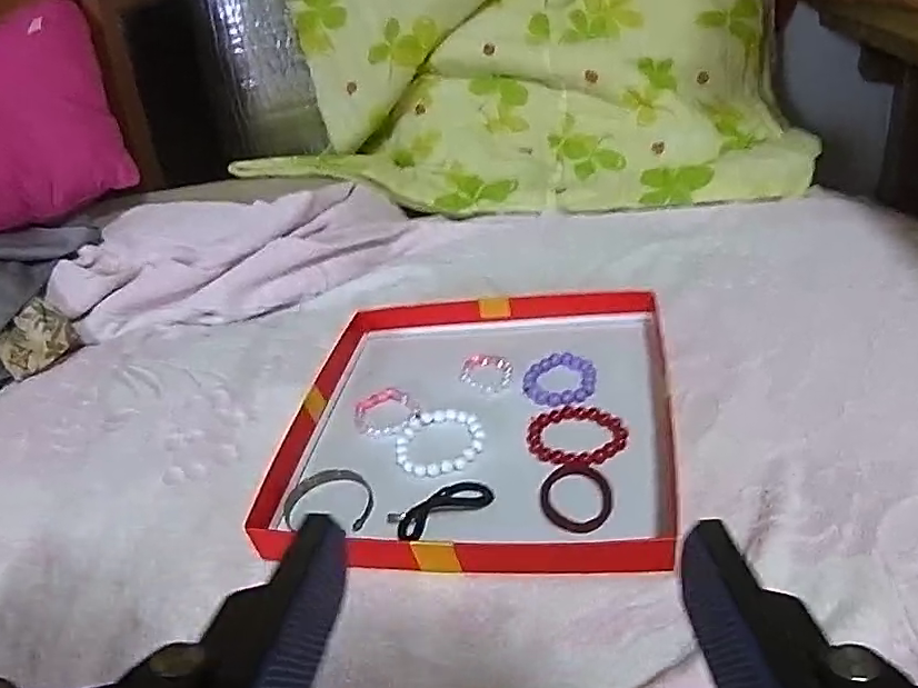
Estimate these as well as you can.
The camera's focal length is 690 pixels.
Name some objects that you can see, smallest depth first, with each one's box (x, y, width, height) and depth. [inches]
1. black cord bracelet: [388, 480, 108, 62]; 17.3 in
2. red shallow box: [246, 291, 433, 283]; 22.5 in

